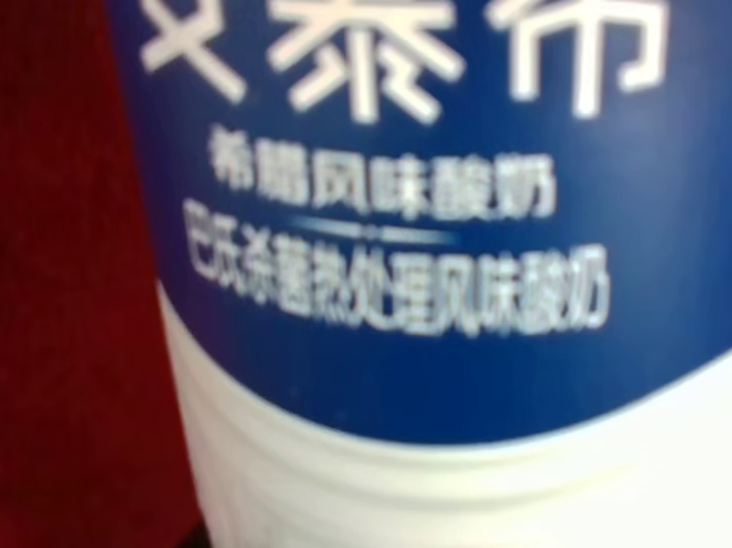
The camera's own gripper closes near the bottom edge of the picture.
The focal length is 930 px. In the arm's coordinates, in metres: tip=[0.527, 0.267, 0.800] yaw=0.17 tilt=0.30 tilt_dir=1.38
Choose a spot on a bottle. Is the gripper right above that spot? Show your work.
Bottle: at (481, 194)
Going straight down, the gripper lands at: (432, 421)
Error right in the picture ≈ -0.007 m (measured parallel to the ground, though from here the point appears right of the landing spot)
Error up in the picture ≈ 0.044 m
Picture right, in the arm's axes = (cos(yaw), sin(yaw)) = (cos(0.17), sin(0.17)) = (0.986, 0.169)
Picture up, in the arm's axes = (-sin(yaw), cos(yaw)) = (-0.169, 0.986)
Move = error right × picture right + error up × picture up = -0.007 × (0.986, 0.169) + 0.044 × (-0.169, 0.986) = (-0.014, 0.042) m
Target = tip + move = (0.527, 0.267) + (-0.014, 0.042) = (0.513, 0.309) m
Distance to move = √((-0.014)² + 0.042²) = 0.044 m
Lined up (within 0.02 m)? 0.044 ≥ 0.02, so no
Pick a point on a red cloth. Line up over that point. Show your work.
Red cloth: at (71, 495)
Going straight down, the gripper lands at: (432, 421)
Error right in the picture ≈ -0.065 m
Error up in the picture ≈ -0.009 m
Picture right, in the arm's axes = (cos(yaw), sin(yaw)) = (cos(0.17), sin(0.17)) = (0.986, 0.169)
Picture up, in the arm's axes = (-sin(yaw), cos(yaw)) = (-0.169, 0.986)
Move = error right × picture right + error up × picture up = -0.065 × (0.986, 0.169) + (-0.009) × (-0.169, 0.986) = (-0.063, -0.020) m
Target = tip + move = (0.527, 0.267) + (-0.063, -0.020) = (0.464, 0.247) m
Distance to move = √((-0.063)² + (-0.020)²) = 0.066 m
Lined up before the move (within 0.02 m)? 0.066 ≥ 0.02, so no
